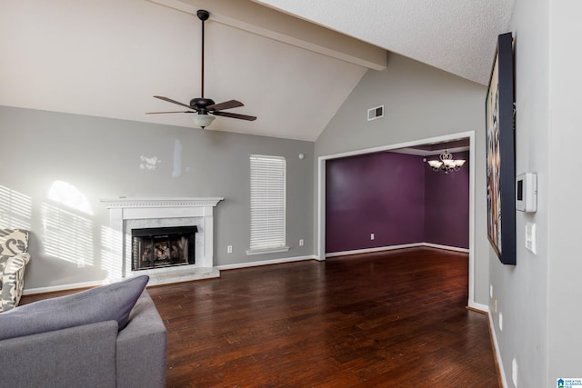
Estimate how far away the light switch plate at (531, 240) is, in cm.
134.0
